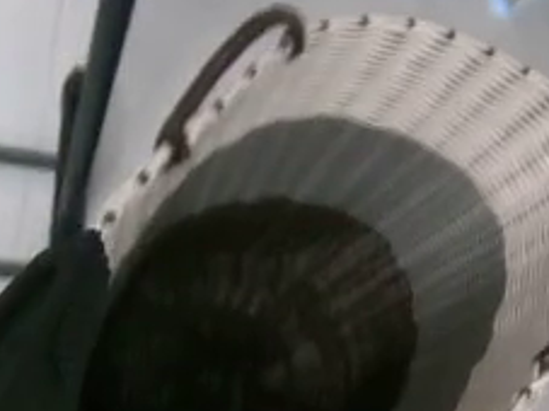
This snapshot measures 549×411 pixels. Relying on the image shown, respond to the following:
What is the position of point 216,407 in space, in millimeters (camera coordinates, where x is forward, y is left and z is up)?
(919, 68, -239)

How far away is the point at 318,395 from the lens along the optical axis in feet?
3.073

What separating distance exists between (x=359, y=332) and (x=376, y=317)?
32 millimetres

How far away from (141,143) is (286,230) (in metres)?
0.248

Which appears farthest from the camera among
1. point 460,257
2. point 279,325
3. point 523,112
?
point 279,325

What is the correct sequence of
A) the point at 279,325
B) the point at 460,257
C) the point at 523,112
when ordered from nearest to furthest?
the point at 523,112
the point at 460,257
the point at 279,325

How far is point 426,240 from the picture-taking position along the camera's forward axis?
874 mm

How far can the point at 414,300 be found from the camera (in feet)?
2.926

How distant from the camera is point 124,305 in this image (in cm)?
91.1

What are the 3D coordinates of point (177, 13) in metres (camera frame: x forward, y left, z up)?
(1.144, 0.134, 0.269)

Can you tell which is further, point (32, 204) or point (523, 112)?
point (32, 204)

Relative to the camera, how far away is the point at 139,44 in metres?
1.103

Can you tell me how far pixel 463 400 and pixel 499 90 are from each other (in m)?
0.278

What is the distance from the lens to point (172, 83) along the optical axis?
3.598 ft

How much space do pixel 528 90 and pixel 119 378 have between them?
540 millimetres

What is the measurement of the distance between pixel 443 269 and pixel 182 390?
33.6 cm

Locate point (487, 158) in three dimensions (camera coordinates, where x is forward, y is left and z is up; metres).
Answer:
(0.768, -0.212, 0.047)

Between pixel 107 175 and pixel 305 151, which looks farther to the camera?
pixel 107 175

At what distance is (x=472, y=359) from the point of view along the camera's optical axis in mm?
719

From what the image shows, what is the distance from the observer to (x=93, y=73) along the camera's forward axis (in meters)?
0.666

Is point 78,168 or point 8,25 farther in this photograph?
point 8,25

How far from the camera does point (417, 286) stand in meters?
0.891

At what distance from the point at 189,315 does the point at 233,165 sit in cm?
26.9
